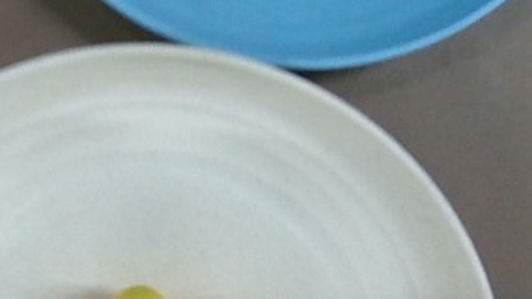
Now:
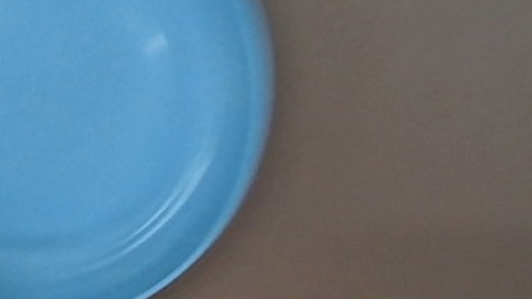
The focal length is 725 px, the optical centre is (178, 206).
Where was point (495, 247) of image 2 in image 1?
out of view
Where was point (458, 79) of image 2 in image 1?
out of view
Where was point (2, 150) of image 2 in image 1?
out of view
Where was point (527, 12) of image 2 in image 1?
out of view
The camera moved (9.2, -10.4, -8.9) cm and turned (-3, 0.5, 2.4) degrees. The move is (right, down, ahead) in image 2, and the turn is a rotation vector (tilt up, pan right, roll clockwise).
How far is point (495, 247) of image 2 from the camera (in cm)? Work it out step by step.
Match in image 1: out of view, so can't triangulate
Depth ≈ 33.6 cm
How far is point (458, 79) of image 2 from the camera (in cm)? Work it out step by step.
Match in image 1: out of view, so can't triangulate
Depth ≈ 32.4 cm
